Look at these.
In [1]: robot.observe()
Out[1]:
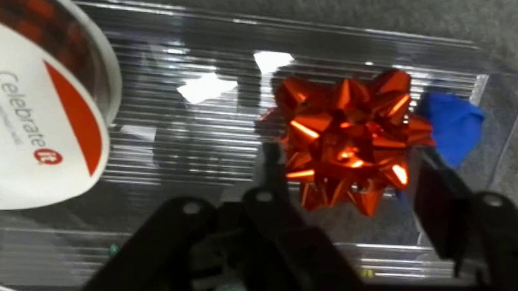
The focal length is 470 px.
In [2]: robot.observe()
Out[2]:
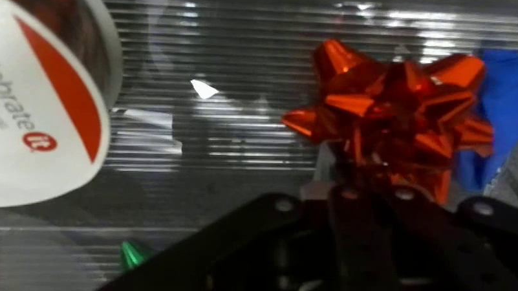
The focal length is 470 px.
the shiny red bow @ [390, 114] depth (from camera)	0.150 metres.
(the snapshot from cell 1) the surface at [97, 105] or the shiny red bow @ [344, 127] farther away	The shiny red bow @ [344, 127].
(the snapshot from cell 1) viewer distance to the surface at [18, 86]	0.132 metres.
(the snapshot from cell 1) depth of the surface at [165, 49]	0.185 metres.
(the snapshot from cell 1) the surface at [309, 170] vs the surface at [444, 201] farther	The surface at [309, 170].
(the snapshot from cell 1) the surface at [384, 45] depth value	0.193 metres.
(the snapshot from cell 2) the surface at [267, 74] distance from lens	0.172 metres.
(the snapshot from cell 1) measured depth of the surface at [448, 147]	0.201 metres.
